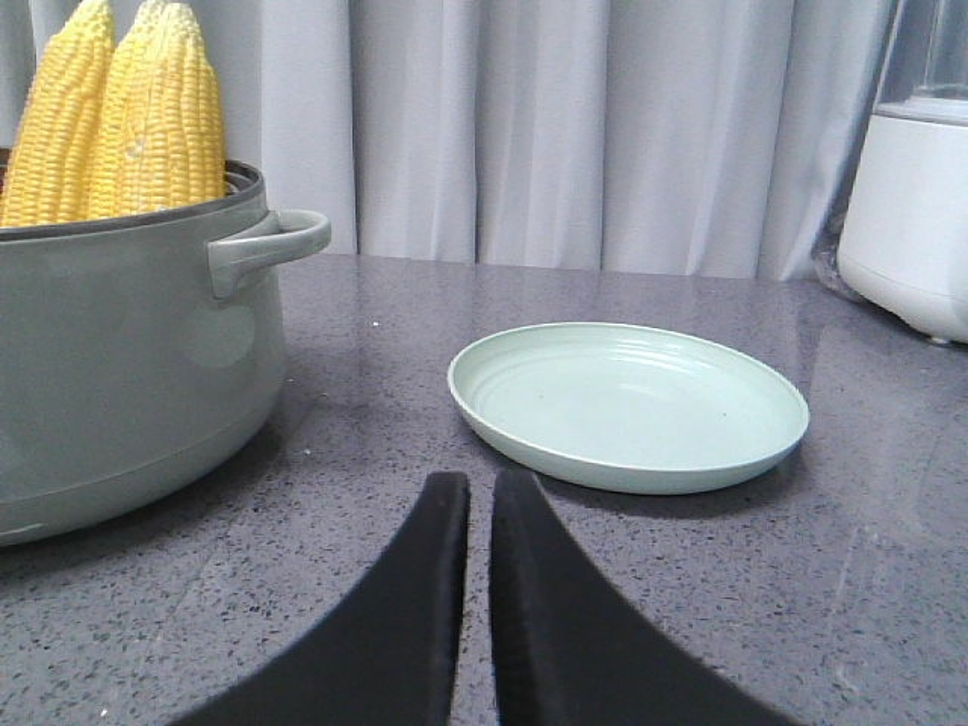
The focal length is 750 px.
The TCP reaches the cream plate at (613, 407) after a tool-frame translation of 3 inches right, 5 inches down and 12 inches forward.
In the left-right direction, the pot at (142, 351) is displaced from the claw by 5 inches left.
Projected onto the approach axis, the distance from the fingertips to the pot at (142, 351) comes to 7 inches.
